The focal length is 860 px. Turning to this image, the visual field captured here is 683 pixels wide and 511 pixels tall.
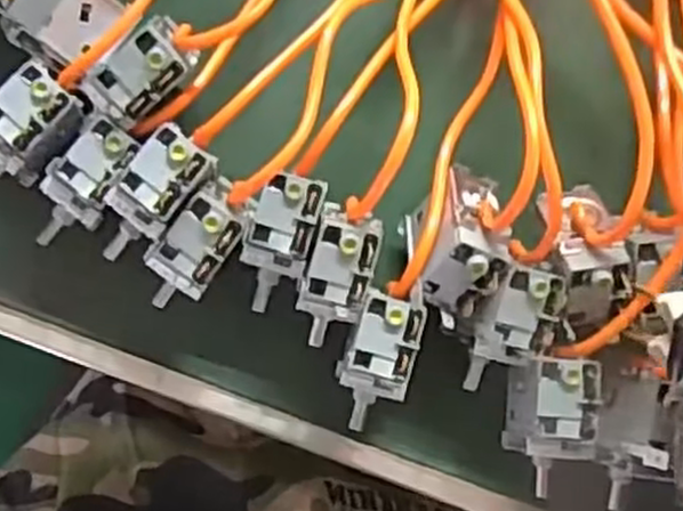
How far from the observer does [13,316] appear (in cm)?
36.1

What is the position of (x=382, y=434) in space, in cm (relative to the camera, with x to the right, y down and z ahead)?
(1.7, 7.6, 36.1)

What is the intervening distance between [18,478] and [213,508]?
0.125 m

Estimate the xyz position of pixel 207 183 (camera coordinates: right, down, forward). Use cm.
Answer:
(-5.1, -2.7, 32.4)

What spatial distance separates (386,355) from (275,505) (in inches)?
5.62

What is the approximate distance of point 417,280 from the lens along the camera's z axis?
32.6 cm

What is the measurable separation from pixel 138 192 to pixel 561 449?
0.185m

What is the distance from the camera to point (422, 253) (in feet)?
1.073

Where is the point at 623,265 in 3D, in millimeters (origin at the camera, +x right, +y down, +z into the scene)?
(101, 4, 324)

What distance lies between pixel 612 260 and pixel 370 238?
88 mm

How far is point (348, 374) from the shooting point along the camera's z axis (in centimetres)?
32.8

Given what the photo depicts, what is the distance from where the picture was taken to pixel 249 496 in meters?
0.425

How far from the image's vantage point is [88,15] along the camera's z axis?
0.341m

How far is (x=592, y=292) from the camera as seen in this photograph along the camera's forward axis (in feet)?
1.100

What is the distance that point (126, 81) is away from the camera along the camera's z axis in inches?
12.74

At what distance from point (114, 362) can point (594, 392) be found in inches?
7.63

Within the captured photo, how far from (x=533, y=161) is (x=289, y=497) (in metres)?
0.216

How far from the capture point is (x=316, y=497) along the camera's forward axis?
0.423 m
